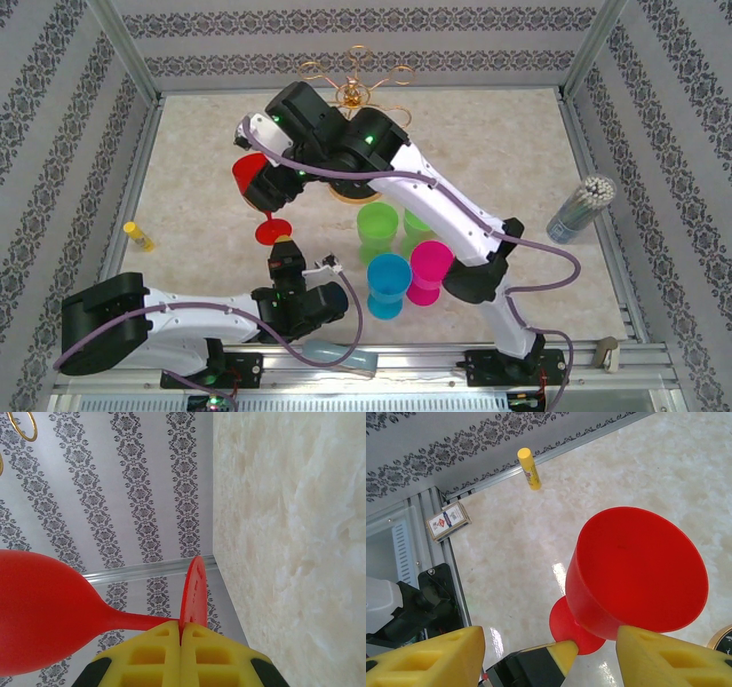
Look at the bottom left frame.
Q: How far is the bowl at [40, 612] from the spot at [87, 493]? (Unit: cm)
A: approx. 57.0 cm
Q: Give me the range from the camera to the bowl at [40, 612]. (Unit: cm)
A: approx. 12.0 cm
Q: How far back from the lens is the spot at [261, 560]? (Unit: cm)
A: approx. 35.9 cm
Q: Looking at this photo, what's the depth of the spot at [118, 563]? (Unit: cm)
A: approx. 78.3 cm
